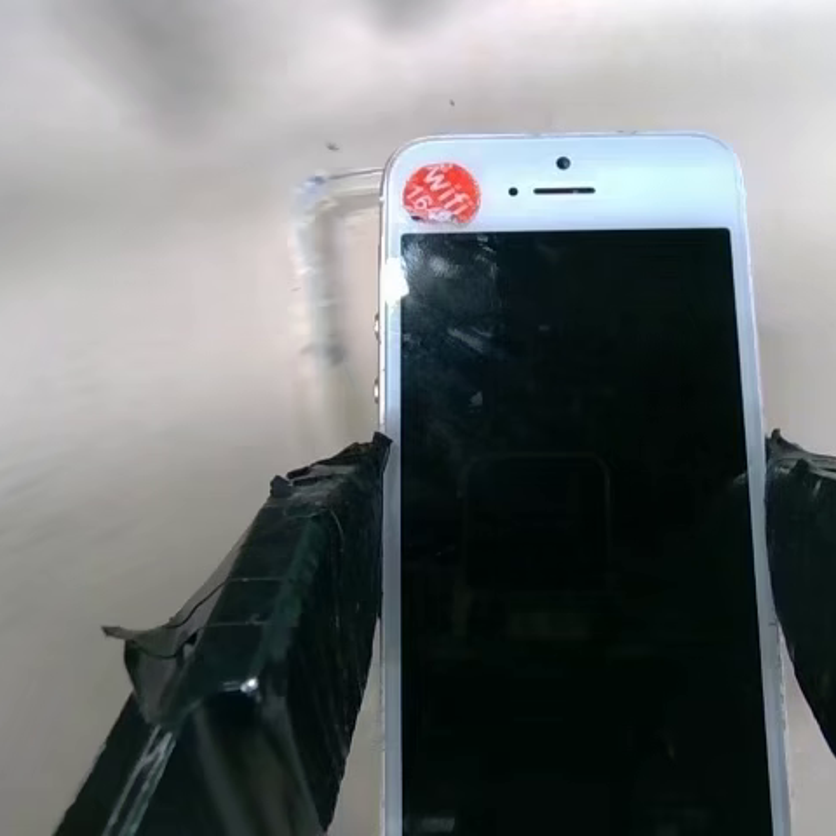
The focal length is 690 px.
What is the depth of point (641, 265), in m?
0.105
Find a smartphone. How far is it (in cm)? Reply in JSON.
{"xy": [582, 652], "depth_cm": 9.2}
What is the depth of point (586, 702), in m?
0.091
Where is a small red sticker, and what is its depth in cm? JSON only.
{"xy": [443, 192], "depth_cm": 10.7}
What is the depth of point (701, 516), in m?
0.096
